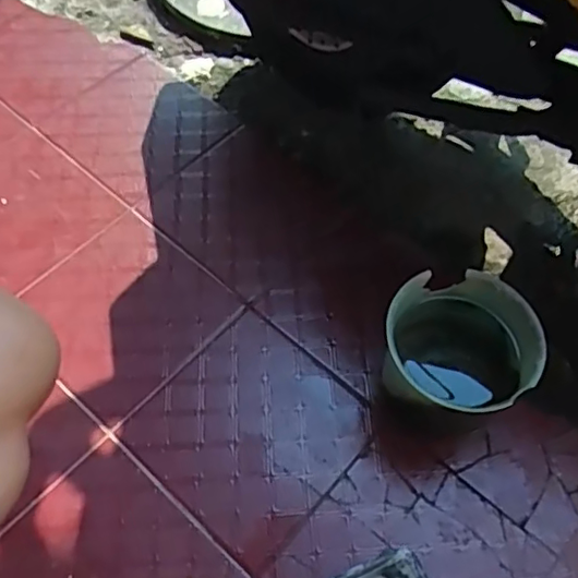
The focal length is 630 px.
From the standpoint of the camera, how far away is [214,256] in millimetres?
746

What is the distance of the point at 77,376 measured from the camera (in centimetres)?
67.6

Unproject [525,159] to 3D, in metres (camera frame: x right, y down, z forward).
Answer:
(0.324, -0.177, 0.867)

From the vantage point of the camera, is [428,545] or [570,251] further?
[570,251]

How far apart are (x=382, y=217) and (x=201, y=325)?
0.947ft

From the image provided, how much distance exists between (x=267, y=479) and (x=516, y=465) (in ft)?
0.816

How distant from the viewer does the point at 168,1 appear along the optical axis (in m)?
0.997

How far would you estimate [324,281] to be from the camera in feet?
2.534

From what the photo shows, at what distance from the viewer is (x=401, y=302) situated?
1.945 feet

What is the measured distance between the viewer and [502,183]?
0.848m

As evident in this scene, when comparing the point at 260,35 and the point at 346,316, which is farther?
the point at 260,35

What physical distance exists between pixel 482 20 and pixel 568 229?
0.946ft

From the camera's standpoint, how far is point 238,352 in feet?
2.242

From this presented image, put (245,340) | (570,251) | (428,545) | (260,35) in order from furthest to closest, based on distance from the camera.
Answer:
(260,35) > (570,251) > (245,340) > (428,545)

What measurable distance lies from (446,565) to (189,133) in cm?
60.3

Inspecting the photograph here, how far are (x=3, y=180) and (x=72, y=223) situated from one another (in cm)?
11.8

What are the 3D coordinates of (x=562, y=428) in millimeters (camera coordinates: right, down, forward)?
(281, 143, 649)

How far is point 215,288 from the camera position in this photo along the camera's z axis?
0.719 metres

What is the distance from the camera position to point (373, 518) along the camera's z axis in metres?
0.600

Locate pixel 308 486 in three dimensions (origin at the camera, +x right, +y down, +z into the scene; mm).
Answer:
(19, 193, 615)

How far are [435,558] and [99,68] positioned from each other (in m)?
0.778

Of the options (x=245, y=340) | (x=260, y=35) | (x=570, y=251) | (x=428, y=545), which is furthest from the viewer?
(x=260, y=35)
